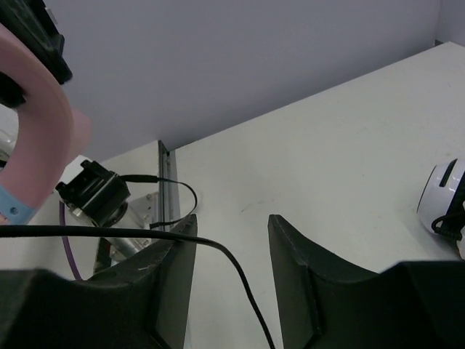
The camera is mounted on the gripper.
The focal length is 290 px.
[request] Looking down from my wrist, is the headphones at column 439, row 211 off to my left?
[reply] no
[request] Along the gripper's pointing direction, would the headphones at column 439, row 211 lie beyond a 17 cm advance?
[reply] no
